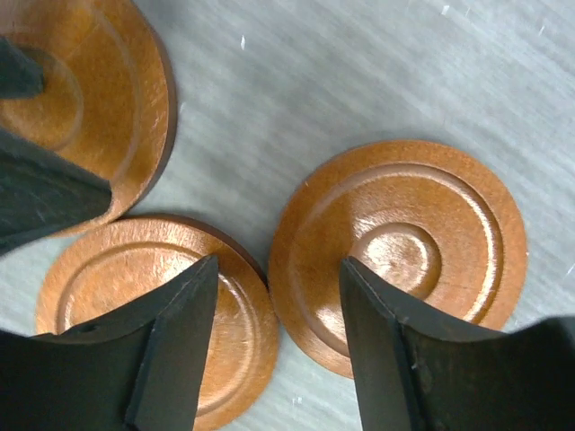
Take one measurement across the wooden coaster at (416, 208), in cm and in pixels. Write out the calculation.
Actual size ~ 10.7 cm
Opposite edges: (271, 289), (517, 209)
Size in pixels = sqrt((517 - 271)**2 + (289 - 209)**2) = 259 px
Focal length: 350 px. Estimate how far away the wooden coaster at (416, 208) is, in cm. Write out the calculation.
Depth = focal length * actual size / size in pixels = 350 * 10.7 / 259 = 14.5 cm
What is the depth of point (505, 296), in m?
0.150
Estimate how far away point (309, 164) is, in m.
0.149
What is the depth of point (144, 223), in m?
0.147
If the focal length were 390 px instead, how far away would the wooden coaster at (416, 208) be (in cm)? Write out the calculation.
Depth = focal length * actual size / size in pixels = 390 * 10.7 / 259 = 16.1 cm
